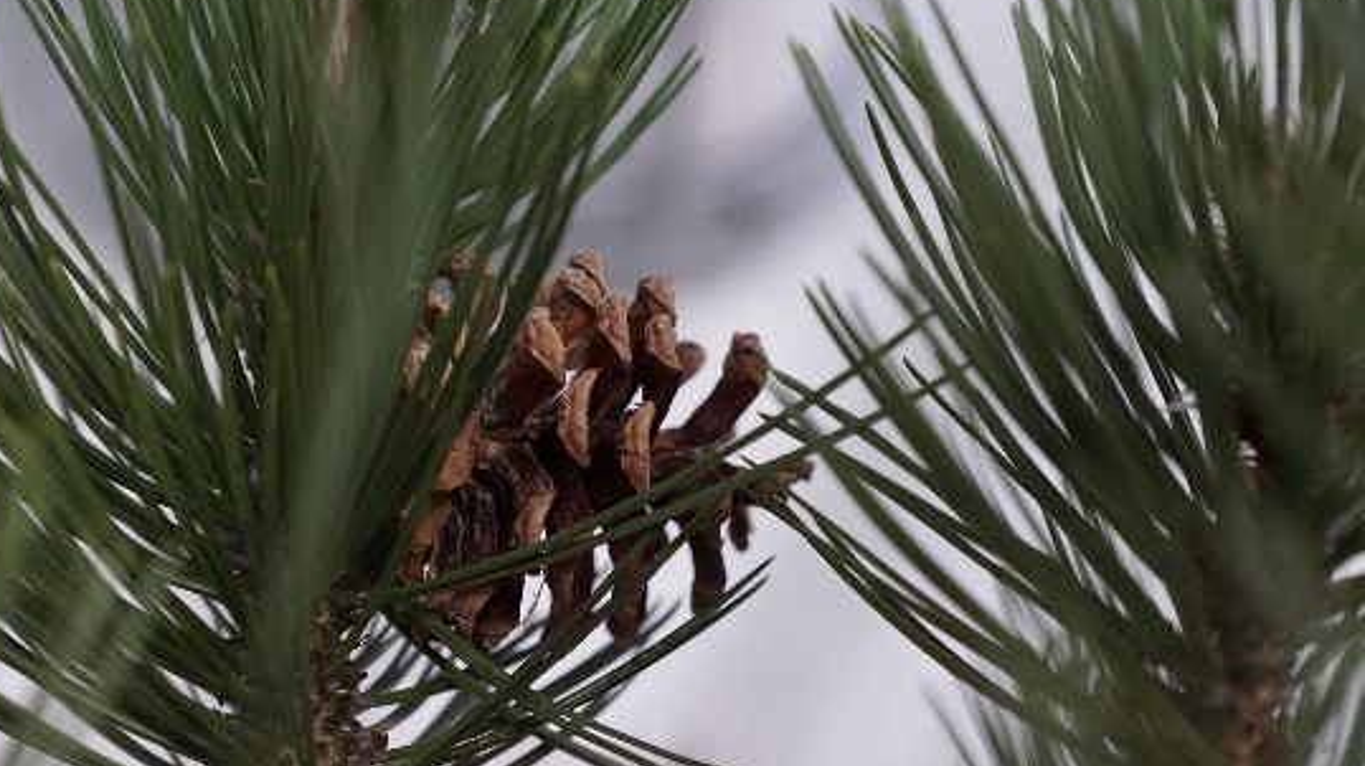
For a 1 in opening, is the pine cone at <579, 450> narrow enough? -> no
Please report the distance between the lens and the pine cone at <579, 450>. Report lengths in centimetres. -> 29.5 cm
